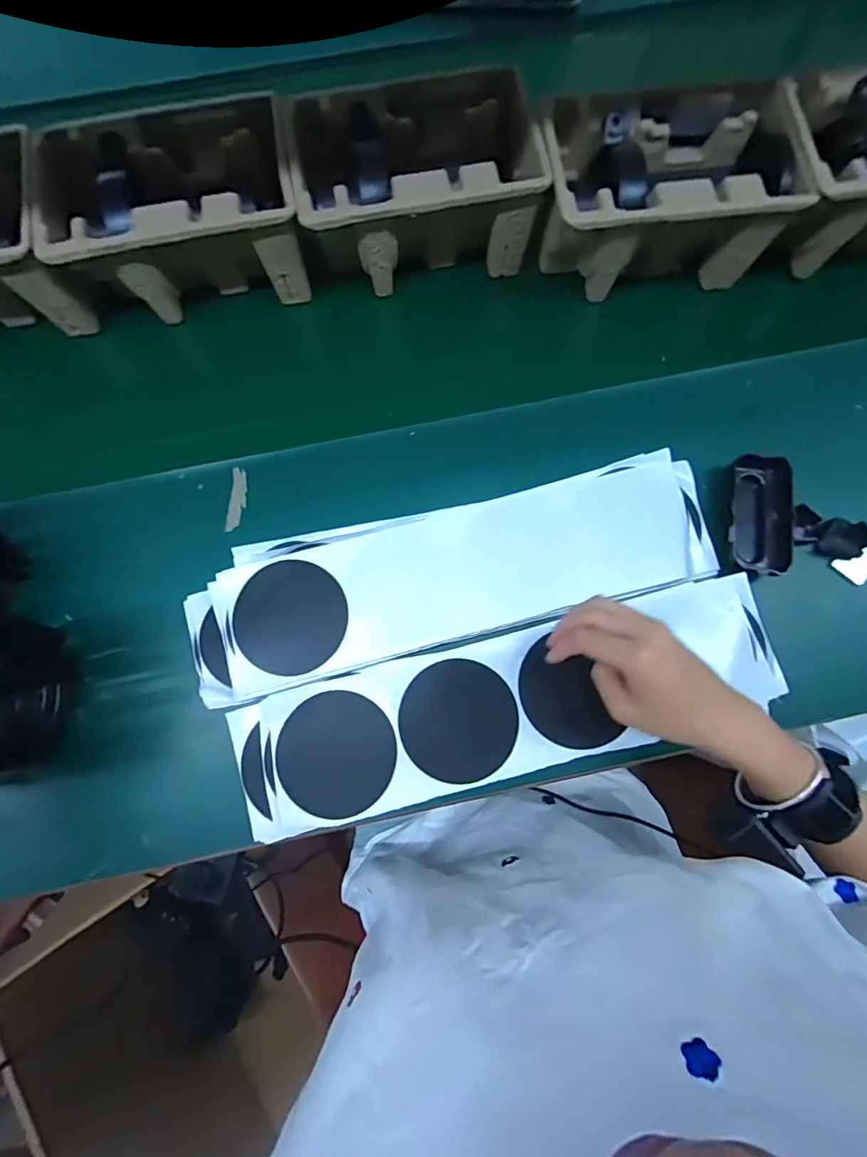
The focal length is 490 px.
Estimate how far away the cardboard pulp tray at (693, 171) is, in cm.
47.5
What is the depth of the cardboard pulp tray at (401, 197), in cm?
47.7
